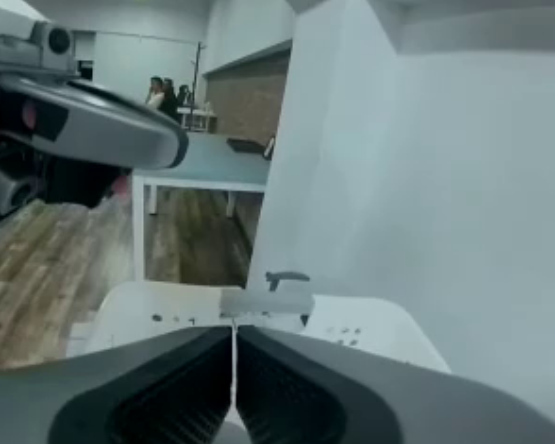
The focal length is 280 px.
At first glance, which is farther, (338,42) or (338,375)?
(338,42)

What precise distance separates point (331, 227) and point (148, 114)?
96.6 cm

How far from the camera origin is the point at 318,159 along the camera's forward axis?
95.1 centimetres

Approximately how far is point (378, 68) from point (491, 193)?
53.4cm

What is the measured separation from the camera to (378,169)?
0.93 meters

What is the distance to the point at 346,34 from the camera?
0.77 m

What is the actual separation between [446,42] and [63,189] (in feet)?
2.81

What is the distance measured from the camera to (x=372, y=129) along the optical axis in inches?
36.28

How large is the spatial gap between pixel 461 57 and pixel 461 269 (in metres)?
0.50

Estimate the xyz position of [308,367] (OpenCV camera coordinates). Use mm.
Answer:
(9, 41, 78)

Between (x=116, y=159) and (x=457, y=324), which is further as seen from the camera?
(x=457, y=324)

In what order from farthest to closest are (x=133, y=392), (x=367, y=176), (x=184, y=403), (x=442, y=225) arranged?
(x=367, y=176)
(x=442, y=225)
(x=184, y=403)
(x=133, y=392)

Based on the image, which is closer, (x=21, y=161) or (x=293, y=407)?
(x=293, y=407)

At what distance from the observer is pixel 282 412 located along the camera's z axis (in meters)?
0.08

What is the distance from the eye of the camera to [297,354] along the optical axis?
87mm

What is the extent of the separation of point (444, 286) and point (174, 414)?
75.6 centimetres

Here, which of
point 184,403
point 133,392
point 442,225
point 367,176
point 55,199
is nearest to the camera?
point 133,392

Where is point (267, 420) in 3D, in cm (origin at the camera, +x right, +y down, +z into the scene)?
(-0.2, 6.9, 9.0)

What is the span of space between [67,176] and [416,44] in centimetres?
92.0

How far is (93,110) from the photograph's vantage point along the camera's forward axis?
0.368 ft

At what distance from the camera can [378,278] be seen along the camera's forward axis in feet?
3.04

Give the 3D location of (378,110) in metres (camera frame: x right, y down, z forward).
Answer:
(0.344, -0.363, 0.894)

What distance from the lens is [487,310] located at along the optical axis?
1.803 feet
